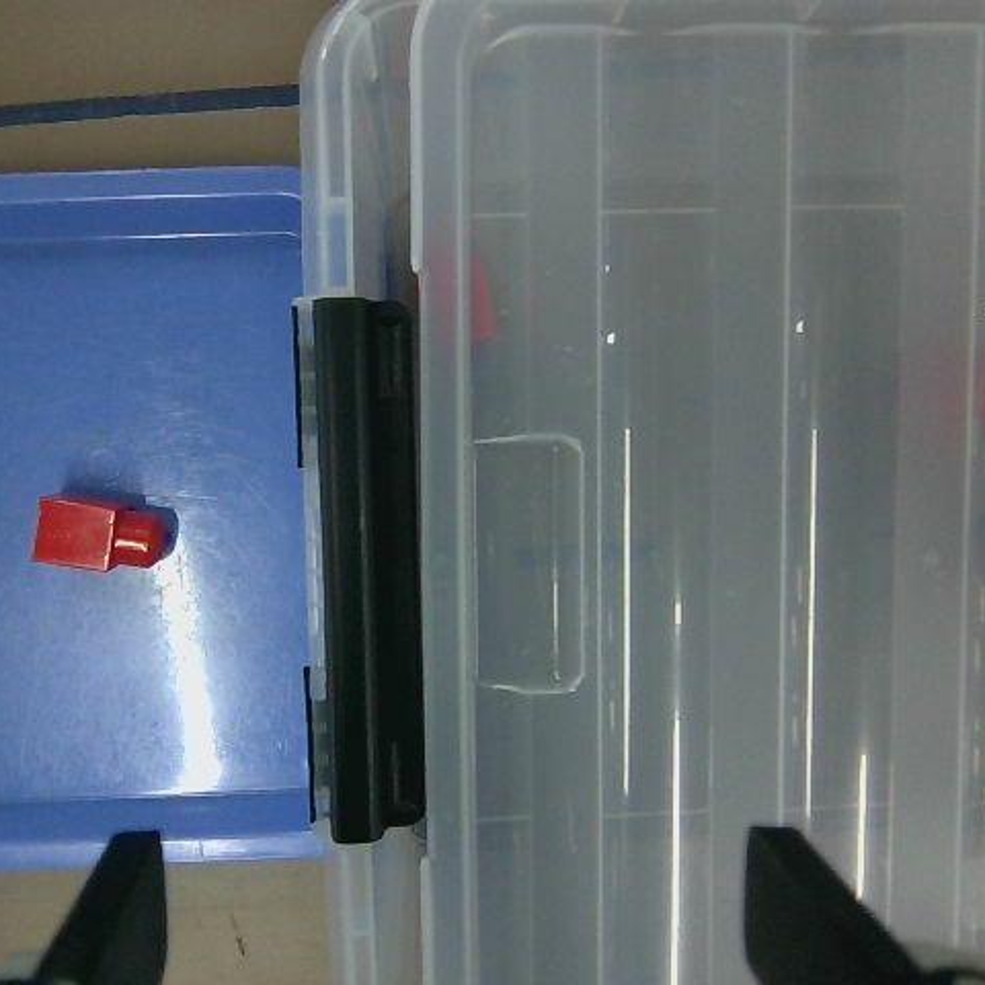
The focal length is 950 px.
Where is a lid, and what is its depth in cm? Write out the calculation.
Position in the image: (27, 337)
Endpoints: (45, 175), (69, 862)
Apparent size = √((69 - 45)² + (862 - 175)²) = 687 px
Real size ≈ 33.2 cm
Depth = focal length × real size / apparent size = 950 × 33.2 / 687 = 45.9 cm
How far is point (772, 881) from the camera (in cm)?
13.5
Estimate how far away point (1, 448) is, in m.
0.476
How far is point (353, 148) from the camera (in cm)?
30.4
